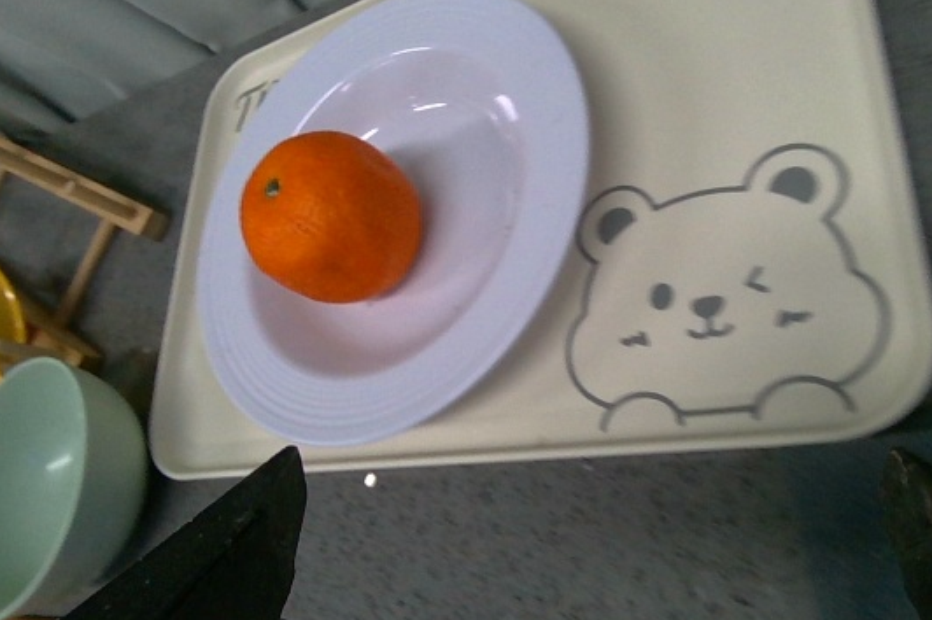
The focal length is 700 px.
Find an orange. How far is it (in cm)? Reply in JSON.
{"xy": [331, 216], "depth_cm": 28.7}
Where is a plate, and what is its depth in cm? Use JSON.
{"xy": [519, 142], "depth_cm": 30.3}
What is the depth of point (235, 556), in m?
0.080
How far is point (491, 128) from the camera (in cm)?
33.5
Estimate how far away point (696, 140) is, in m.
0.281
